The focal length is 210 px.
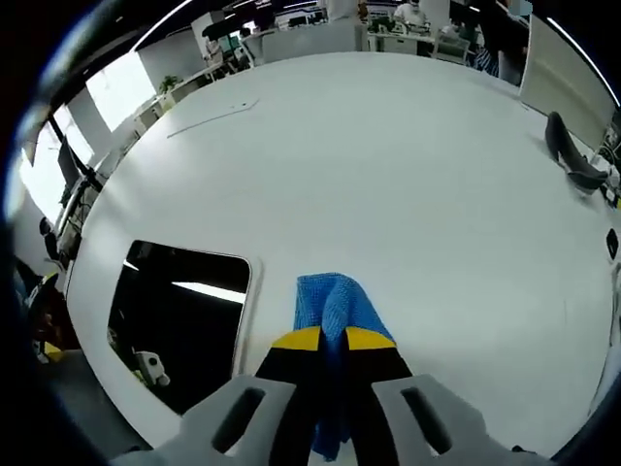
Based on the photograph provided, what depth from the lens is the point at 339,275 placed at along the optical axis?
4.86 inches

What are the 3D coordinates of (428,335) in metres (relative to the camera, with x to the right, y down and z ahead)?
(0.072, 0.067, 0.112)

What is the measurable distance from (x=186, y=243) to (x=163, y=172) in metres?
0.22

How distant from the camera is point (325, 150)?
213 millimetres

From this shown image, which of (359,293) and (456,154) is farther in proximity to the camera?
(456,154)

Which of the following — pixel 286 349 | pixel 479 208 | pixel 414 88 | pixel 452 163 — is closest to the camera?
pixel 286 349

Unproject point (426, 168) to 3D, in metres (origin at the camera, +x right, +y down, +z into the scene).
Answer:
(0.110, -0.070, 0.184)

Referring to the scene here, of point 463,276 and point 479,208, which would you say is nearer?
point 463,276

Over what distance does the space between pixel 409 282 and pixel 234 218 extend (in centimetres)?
16.1

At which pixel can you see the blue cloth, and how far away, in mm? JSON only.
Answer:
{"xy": [335, 301], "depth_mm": 107}

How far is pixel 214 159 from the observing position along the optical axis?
249 millimetres

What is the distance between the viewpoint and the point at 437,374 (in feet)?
0.32

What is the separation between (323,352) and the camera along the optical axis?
88 millimetres

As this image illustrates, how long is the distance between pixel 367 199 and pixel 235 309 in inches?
5.44

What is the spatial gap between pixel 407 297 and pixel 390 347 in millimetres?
56

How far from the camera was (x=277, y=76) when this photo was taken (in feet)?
1.51

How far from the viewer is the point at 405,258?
0.460 feet

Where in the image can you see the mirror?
[179, 321]

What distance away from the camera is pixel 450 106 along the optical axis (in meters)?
0.27
